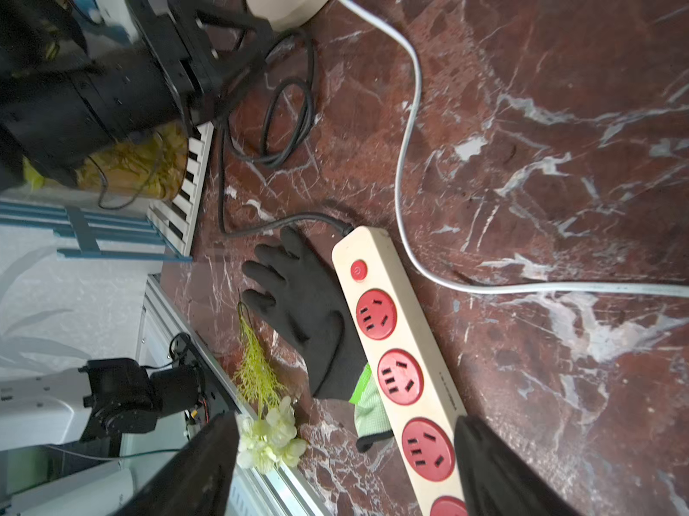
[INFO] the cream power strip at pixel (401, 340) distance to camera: 20.9 cm
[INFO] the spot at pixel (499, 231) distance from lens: 19.7 cm
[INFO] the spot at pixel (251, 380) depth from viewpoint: 36.2 cm
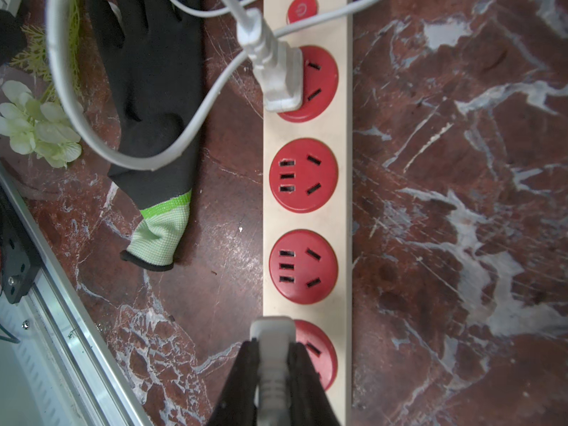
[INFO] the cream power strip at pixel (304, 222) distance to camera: 12.7 cm
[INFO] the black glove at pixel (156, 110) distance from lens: 18.9 cm
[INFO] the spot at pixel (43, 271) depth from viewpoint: 25.6 cm
